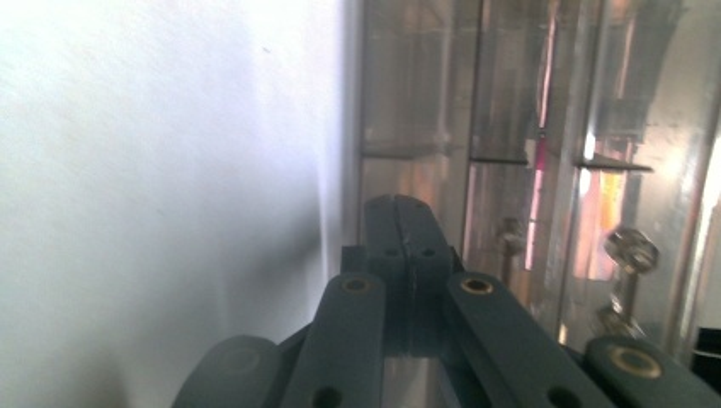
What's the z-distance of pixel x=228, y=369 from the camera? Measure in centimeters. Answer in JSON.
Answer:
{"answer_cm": 4.9}
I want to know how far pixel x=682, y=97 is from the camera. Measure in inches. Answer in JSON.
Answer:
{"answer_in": 3.9}
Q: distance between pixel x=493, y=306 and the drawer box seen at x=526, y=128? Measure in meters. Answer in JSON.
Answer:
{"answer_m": 0.072}
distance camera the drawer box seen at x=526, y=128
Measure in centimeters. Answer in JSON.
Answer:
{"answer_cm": 11.5}
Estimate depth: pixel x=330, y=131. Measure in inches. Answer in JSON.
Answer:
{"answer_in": 4.3}
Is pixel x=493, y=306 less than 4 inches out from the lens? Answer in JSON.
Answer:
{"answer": true}
